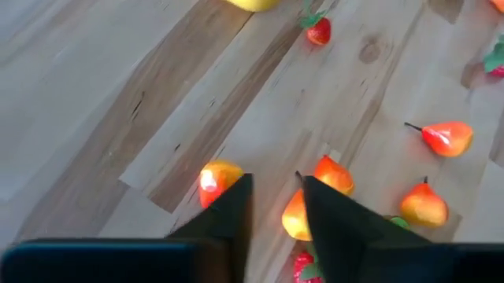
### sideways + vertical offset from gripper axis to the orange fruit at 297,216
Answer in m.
Right 0.02 m / down 0.05 m

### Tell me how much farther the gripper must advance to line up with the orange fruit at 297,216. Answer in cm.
5 cm

